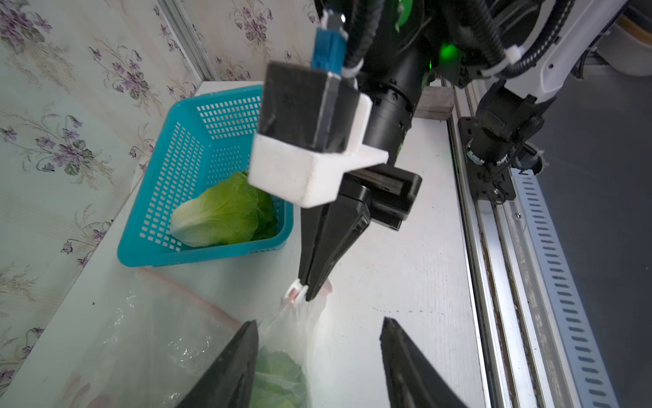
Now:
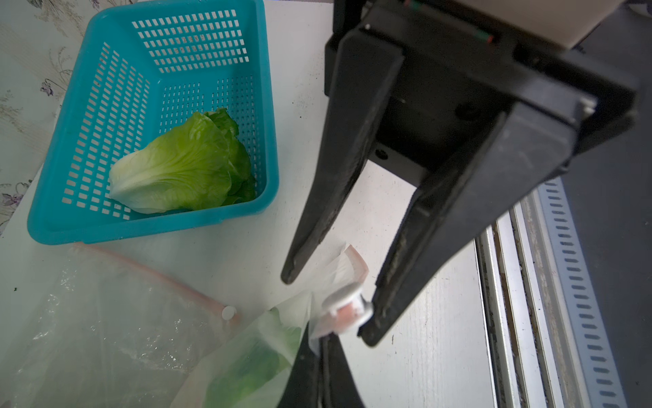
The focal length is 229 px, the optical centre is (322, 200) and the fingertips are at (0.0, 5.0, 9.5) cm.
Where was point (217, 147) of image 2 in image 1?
[249, 196]
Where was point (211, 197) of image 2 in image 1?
[242, 234]
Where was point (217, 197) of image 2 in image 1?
[247, 234]
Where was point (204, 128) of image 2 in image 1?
[241, 182]
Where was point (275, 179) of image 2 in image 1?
[290, 221]
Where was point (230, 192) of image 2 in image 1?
[257, 231]
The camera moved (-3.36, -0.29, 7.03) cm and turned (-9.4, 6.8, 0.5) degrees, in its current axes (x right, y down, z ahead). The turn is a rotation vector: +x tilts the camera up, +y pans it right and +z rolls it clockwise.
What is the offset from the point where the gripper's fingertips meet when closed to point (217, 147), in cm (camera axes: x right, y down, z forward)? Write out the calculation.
In image 1: (249, 196)
Lens distortion: small, but non-square pixels can throw off triangulation
Depth by eye ≈ 27.4 cm
Right of the camera ≈ -12.5 cm
Down from the camera ≈ -6.0 cm
From the fingertips = (right, down, depth) − fingertips = (-12.5, -6.0, 27.4) − (0.0, 5.0, 9.5) = (-12.5, -11.0, 17.9) cm
Between the fingers? no
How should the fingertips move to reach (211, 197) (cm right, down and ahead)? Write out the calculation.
In image 1: (242, 234)
Lens distortion: small
With the camera's turn undone = (242, 234) rotated by (9.4, -6.8, -0.5) degrees = (211, 198)
Shift in y = 198 − 197 = 1 px, too small to triangulate
Depth by eye ≈ 27.8 cm
Right of the camera = (x − centre x) × depth / focal length = (211 − 322) × 27.8 / 229 = -13.5 cm
Down from the camera = (y − centre y) × depth / focal length = (197 − 200) × 27.8 / 229 = -0.4 cm
From the fingertips = (right, down, depth) − fingertips = (-13.5, -0.4, 27.8) − (0.0, 5.0, 9.5) = (-13.5, -5.4, 18.3) cm
Between the fingers? no
